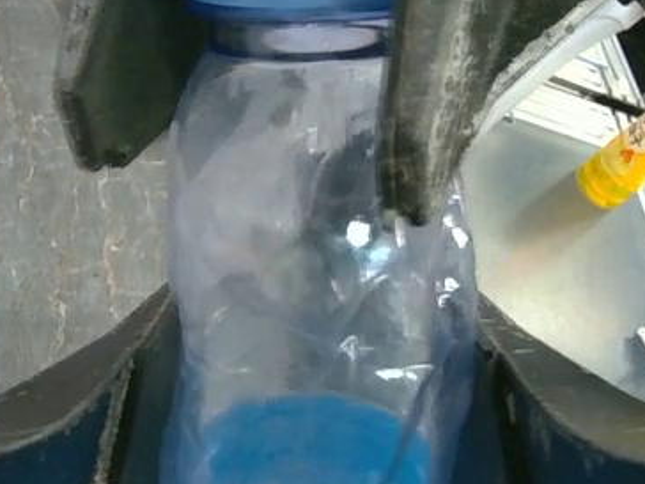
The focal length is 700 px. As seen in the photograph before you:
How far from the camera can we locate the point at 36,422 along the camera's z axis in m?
0.073

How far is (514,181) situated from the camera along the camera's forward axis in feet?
2.707

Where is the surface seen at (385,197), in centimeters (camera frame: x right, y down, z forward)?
(0.7, -0.5, 7.3)

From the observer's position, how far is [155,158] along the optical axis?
0.621m

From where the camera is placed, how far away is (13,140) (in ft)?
1.864

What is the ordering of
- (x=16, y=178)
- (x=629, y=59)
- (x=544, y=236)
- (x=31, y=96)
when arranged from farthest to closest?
(x=629, y=59)
(x=544, y=236)
(x=31, y=96)
(x=16, y=178)

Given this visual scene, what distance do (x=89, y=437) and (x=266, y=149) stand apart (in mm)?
40

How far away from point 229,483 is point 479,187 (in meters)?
0.732

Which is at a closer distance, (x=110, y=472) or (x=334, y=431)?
(x=110, y=472)

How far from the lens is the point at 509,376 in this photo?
9.0 cm

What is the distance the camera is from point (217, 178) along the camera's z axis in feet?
0.299

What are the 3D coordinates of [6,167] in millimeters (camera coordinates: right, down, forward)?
(-254, -60, 554)

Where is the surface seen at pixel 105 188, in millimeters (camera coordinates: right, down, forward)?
(-183, -45, 584)

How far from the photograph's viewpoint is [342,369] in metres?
0.088

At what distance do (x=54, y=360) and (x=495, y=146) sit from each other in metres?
0.568

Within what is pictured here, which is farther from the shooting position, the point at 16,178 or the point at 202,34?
the point at 16,178

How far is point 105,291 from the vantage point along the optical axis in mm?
539

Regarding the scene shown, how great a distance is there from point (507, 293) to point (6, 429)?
0.695 meters

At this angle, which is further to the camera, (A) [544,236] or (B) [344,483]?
(A) [544,236]

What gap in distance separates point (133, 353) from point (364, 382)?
3.2cm

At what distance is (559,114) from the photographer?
943mm

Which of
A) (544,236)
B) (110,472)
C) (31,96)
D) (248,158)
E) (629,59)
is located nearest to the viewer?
(110,472)

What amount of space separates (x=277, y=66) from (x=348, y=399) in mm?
43
